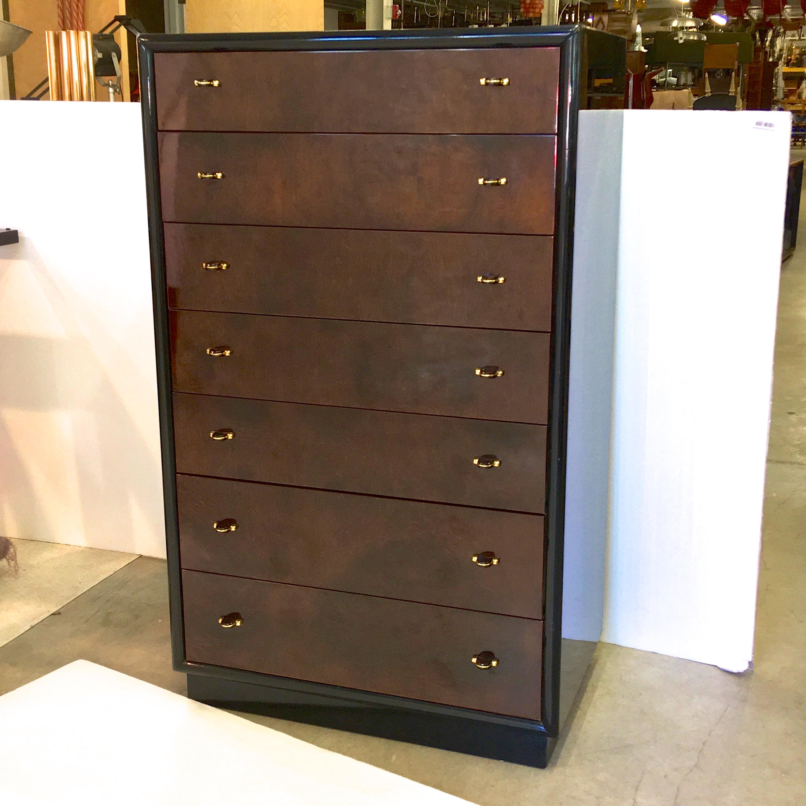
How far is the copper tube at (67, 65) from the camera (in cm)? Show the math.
Endpoints: (67, 30), (70, 100)
Real size ≈ 20.9 cm
Size in pixels = √((70 − 67)² + (100 − 30)²) = 70 px
Focal length ≈ 980 px
Distance = focal length × real size ÷ size in pixels = 980 × 20.9 ÷ 70 = 292.6 cm
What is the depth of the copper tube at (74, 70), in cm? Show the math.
Endpoints: (75, 31), (77, 101)
Real size ≈ 20.8 cm
Size in pixels = √((77 − 75)² + (101 − 31)²) = 70 px
Distance = focal length × real size ÷ size in pixels = 980 × 20.8 ÷ 70 = 291.2 cm
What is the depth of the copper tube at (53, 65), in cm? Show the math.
Endpoints: (52, 31), (55, 100)
Real size ≈ 20.8 cm
Size in pixels = √((55 − 52)² + (100 − 31)²) = 69 px
Distance = focal length × real size ÷ size in pixels = 980 × 20.8 ÷ 69 = 295.4 cm
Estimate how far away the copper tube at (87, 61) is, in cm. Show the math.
Endpoints: (83, 31), (89, 101)
Real size ≈ 21.0 cm
Size in pixels = √((89 − 83)² + (101 − 31)²) = 70 px
Distance = focal length × real size ÷ size in pixels = 980 × 21.0 ÷ 70 = 294.0 cm
